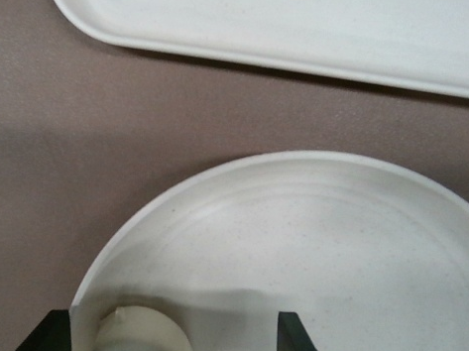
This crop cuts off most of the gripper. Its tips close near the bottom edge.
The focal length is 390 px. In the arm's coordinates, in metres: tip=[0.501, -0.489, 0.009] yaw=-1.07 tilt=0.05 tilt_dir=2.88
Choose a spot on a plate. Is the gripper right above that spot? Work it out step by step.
Plate: at (391, 269)
Going straight down, the gripper lands at: (173, 336)
Offset right in the picture ≈ 0.095 m
Offset up in the picture ≈ 0.026 m
Picture right, in the arm's axes = (cos(yaw), sin(yaw)) = (cos(-1.07), sin(-1.07)) = (0.480, -0.877)
Picture up, in the arm's axes = (-sin(yaw), cos(yaw)) = (0.877, 0.480)
Move = offset right · picture right + offset up · picture up = 0.095 · (0.480, -0.877) + 0.026 · (0.877, 0.480) = (0.068, -0.071) m
Goal = tip + move = (0.501, -0.489) + (0.068, -0.071) = (0.569, -0.560) m
Distance to move = √(0.068² + (-0.071)²) = 0.098 m
Lined up (within 0.02 m)? 0.098 ≥ 0.02, so no
